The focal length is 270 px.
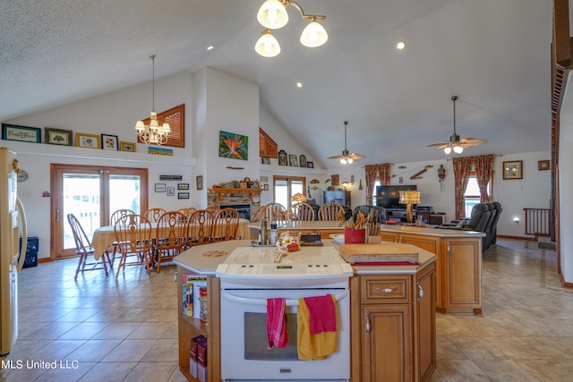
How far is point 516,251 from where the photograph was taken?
18.9 ft

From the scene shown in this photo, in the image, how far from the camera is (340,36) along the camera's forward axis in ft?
16.6

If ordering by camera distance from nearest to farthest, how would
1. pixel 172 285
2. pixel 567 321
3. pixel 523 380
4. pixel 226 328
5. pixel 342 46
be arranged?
pixel 226 328, pixel 523 380, pixel 567 321, pixel 172 285, pixel 342 46

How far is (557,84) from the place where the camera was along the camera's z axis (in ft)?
9.50

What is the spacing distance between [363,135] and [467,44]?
379 cm

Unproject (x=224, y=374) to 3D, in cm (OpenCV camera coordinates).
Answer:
(-37, 109, 159)

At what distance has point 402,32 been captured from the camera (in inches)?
196

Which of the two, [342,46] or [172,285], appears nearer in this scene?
[172,285]

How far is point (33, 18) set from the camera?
2.18 meters

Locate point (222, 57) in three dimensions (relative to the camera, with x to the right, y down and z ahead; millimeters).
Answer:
(-1426, -2972, 5988)

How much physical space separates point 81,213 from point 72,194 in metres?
0.42

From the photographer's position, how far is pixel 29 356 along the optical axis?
219cm

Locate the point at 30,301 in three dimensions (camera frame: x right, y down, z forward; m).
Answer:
(-3.15, 1.36, 3.31)

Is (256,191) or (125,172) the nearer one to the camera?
(125,172)

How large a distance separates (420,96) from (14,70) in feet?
22.9

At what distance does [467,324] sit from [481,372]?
813mm

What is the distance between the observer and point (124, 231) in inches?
161

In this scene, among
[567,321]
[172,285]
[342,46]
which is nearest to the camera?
[567,321]

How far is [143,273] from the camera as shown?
177 inches

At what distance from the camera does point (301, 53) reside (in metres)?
5.77

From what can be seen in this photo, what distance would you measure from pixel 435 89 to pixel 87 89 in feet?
22.8

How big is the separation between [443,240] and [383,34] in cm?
421
